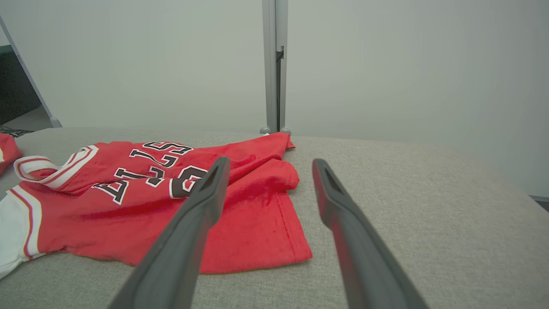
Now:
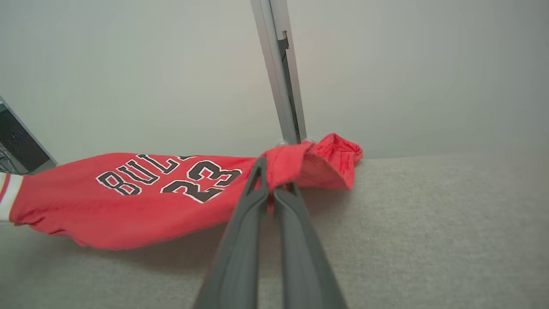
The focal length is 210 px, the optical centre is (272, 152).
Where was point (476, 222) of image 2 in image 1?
[365, 161]
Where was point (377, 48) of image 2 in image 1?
[342, 71]
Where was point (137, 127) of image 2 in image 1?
[145, 96]
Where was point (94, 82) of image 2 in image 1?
[117, 51]
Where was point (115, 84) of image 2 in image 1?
[136, 57]
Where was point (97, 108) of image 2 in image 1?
[112, 73]
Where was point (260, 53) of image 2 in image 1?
[261, 58]
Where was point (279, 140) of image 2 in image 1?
[263, 126]
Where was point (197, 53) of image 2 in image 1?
[214, 48]
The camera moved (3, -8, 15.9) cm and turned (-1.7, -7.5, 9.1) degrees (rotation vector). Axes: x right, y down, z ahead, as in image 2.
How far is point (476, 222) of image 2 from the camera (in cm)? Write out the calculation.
In image 1: (365, 161)
Lens distortion: too large to triangulate
Depth ≈ 16.2 cm
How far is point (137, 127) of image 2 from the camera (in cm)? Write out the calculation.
In image 1: (145, 96)
Lens distortion: small
With the camera's turn undone = (145, 96) rotated by (1.7, 7.5, -9.1) degrees = (172, 111)
Parallax in x = 172 - 137 = 35 px
Pixels from centre = 172 - 272 = -100 px
Depth = (focal length · move right - pixels from centre · move ahead) / parallax = (210 · 3 - (-100) · 15.9) / 35 = (630 - (-1590)) / 35 = 2220 / 35 = 63.4 cm
